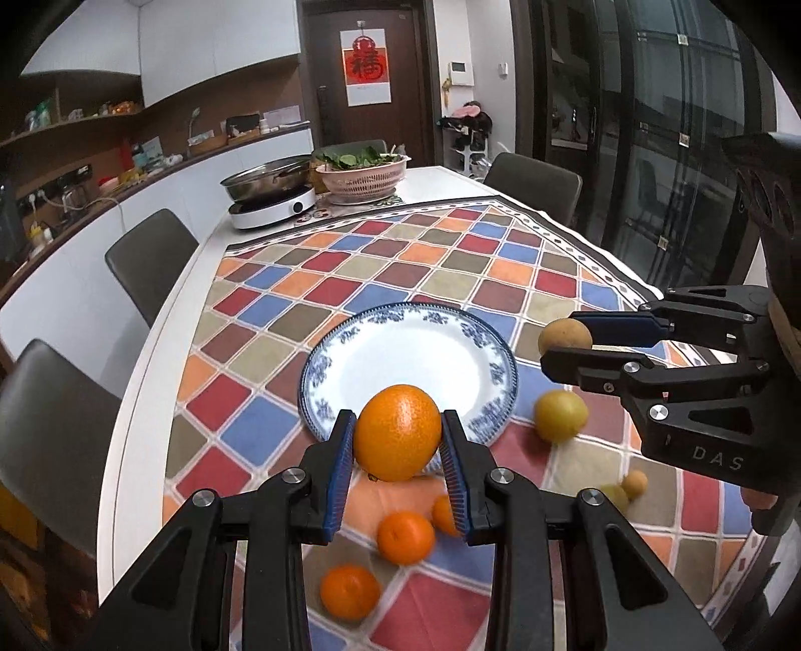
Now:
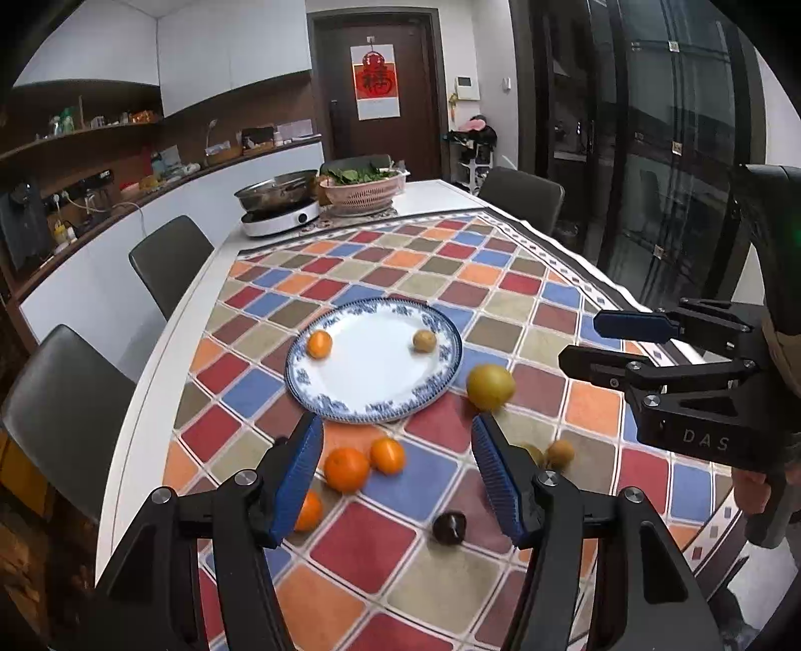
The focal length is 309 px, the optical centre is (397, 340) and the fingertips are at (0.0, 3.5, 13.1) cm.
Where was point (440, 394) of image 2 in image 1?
[503, 427]
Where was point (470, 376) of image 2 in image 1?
[539, 404]
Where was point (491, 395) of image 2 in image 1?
[565, 426]
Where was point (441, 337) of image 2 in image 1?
[489, 352]
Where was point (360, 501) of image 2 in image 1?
[425, 571]
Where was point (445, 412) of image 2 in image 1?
[509, 450]
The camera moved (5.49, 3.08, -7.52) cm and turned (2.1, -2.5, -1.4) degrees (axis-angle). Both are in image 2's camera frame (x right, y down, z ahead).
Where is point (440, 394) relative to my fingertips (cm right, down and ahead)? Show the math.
Match in image 1: (503, 427)
Lens distortion: too large to triangulate
Depth ≈ 31.2 cm
Right of the camera = (x − centre x) × depth / focal length = (440 − 397) × 31.2 / 309 = 4.3 cm
Down from the camera = (y − centre y) × depth / focal length = (394 − 340) × 31.2 / 309 = 5.5 cm
From the fingertips = (right, down, depth) − fingertips = (4.3, 5.5, 31.2) − (0.0, 3.5, 13.1) = (4.3, 2.0, 18.1) cm
Between the fingers? no
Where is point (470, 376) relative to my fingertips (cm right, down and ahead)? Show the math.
Match in image 1: (539, 404)
Lens distortion: too large to triangulate
Depth ≈ 29.6 cm
Right of the camera ≈ 7.2 cm
Down from the camera ≈ 3.5 cm
From the fingertips = (right, down, depth) − fingertips = (7.2, 3.5, 29.6) − (0.0, 3.5, 13.1) = (7.2, 0.0, 16.5) cm
Between the fingers? no
